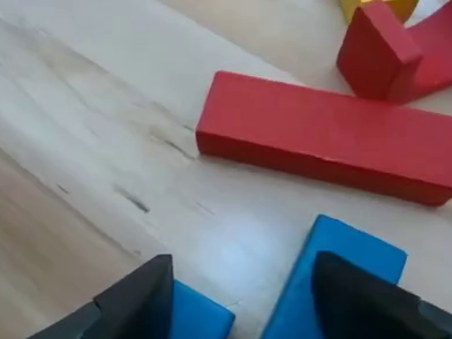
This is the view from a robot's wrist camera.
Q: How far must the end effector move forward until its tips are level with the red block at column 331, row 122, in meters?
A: Approximately 0.037 meters
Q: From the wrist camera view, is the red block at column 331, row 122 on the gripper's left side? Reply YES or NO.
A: NO
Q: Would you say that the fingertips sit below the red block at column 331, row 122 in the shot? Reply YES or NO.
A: YES
